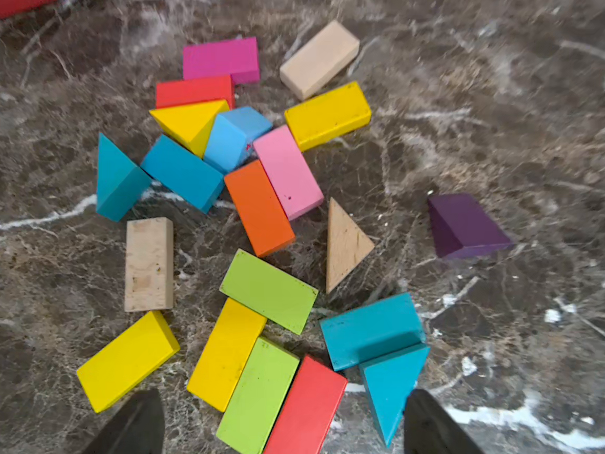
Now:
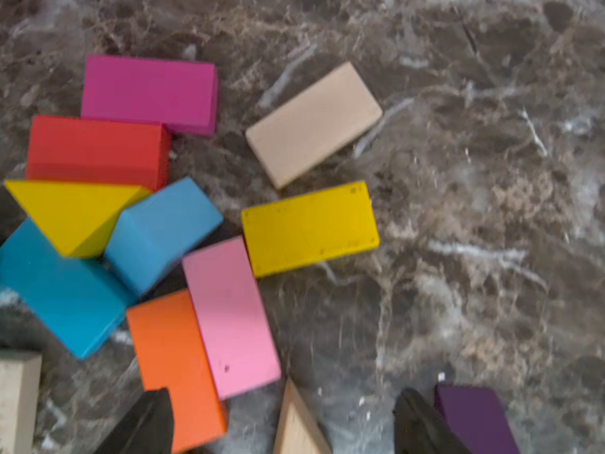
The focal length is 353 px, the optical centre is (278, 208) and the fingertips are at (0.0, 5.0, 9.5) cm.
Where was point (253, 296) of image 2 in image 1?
[299, 156]
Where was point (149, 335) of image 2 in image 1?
[239, 189]
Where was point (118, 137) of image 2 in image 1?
[206, 84]
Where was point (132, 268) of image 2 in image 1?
[223, 153]
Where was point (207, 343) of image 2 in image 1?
[276, 187]
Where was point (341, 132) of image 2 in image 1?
[337, 56]
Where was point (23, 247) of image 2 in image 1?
[159, 151]
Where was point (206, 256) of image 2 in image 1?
[267, 138]
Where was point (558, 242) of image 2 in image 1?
[490, 98]
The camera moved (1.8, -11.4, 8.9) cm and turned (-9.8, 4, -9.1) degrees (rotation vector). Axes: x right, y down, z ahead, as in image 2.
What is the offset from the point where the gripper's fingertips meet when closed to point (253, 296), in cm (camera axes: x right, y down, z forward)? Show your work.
In image 1: (299, 156)
Lens distortion: small
Without the rotation = (299, 156) rotated by (9.8, -4, 9.1) degrees = (288, 95)
Parallax in y = 95 − 296 = -201 px
Pixels from centre = 95 − 208 = -113 px
Depth = (focal length × move down − pixels from centre × move ahead) / parallax = (353 × (-11.4) − (-113) × 8.9) / (-201) = (-4024.2 − (-1005.7)) / (-201) = -3018.5 / (-201) = 15.0 cm
Right of the camera ≈ -1.0 cm
Down from the camera ≈ 3.5 cm
Offset = (right, down, depth) − fingertips = (-1.0, 3.5, 15.0) − (0.0, 5.0, 9.5) = (-1.0, -1.5, 5.5) cm
Between the fingers? no
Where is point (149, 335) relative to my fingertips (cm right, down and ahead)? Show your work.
In image 1: (239, 189)
Lens distortion: small
Without the rotation = (239, 189) rotated by (9.8, -4, 9.1) degrees = (221, 119)
Parallax in y = 119 − 335 = -216 px
Pixels from centre = 119 − 208 = -89 px
Depth = (focal length × move down − pixels from centre × move ahead) / parallax = (353 × (-11.4) − (-89) × 8.9) / (-216) = (-4024.2 − (-792.1)) / (-216) = -3232.1 / (-216) = 15.0 cm
Right of the camera ≈ -5.5 cm
Down from the camera ≈ 5.1 cm
Offset = (right, down, depth) − fingertips = (-5.5, 5.1, 15.0) − (0.0, 5.0, 9.5) = (-5.5, 0.1, 5.5) cm
Between the fingers? no
